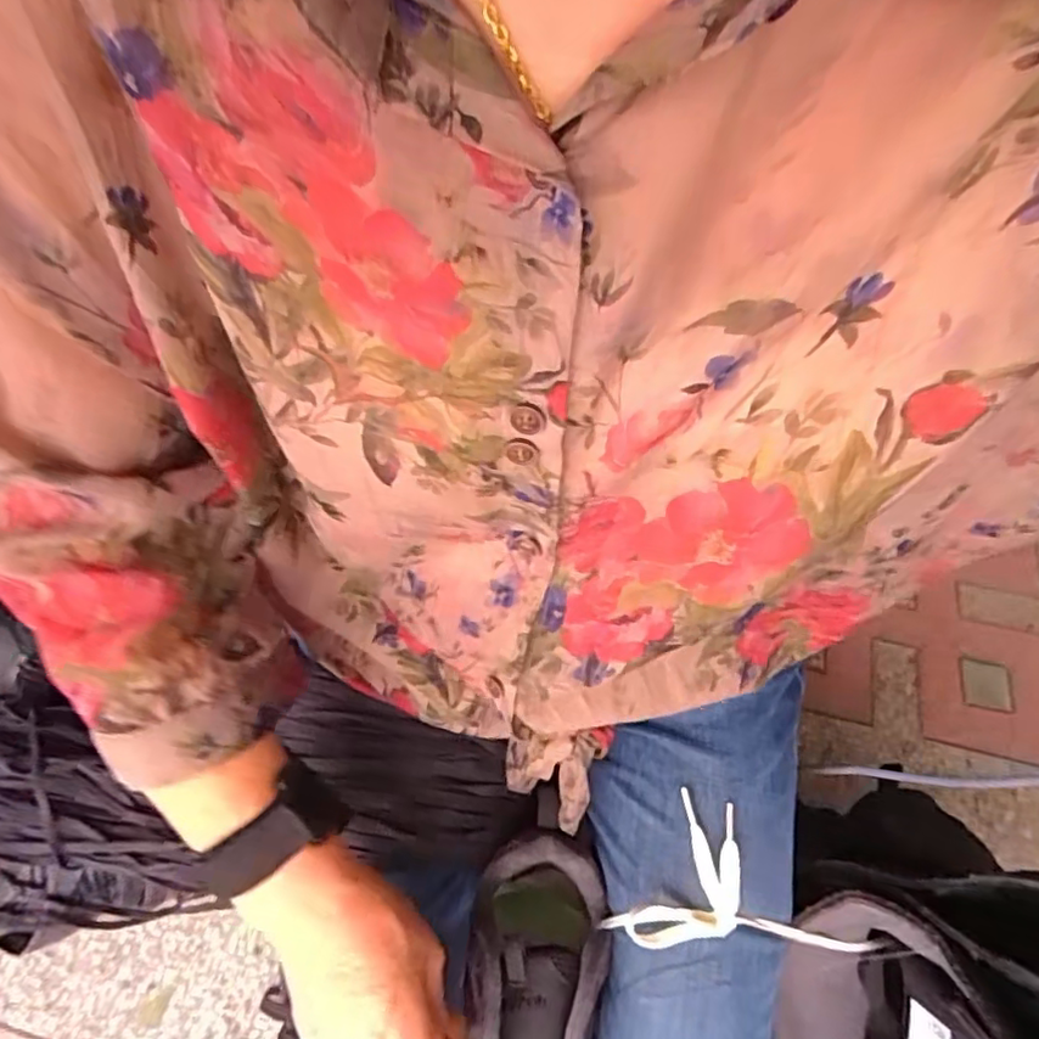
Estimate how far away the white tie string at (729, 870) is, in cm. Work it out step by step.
Edges: (635, 944), (884, 944)
Actual size ≈ 13.9 cm
Apparent size = 884 - 635 = 249 px
Focal length ≈ 710 px
Depth = focal length × actual size / apparent size = 710 × 13.9 / 249 = 39.6 cm
